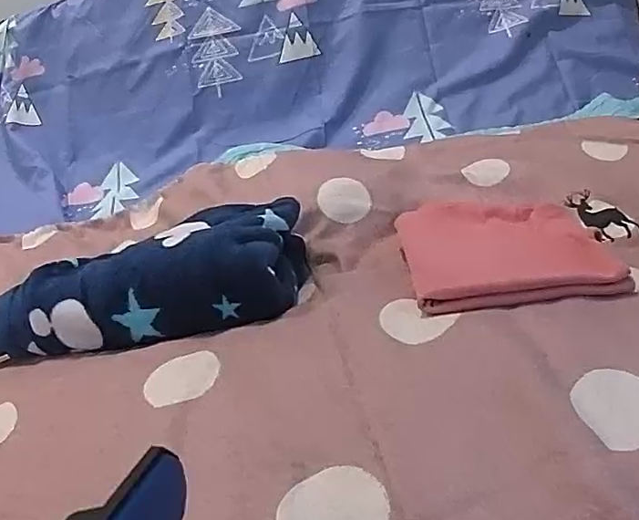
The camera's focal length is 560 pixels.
Q: How much distance separates the camera from the blue tree-print sheet at pixel (320, 52)? Report lengths in m. Answer in JSON.
A: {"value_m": 1.065}
Q: Point to the dotted pink bedspread. Answer in JSON.
A: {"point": [429, 426]}
Q: Can you see a folded salmon-pink garment? Answer in JSON.
A: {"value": true}
